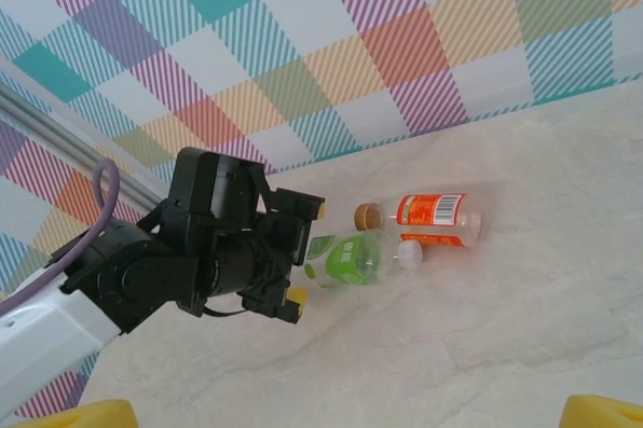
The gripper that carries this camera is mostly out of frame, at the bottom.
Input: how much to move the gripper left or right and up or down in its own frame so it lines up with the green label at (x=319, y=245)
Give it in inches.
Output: 1.1 inches left, 5.7 inches down
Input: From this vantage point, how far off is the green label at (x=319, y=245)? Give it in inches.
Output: 20.8 inches
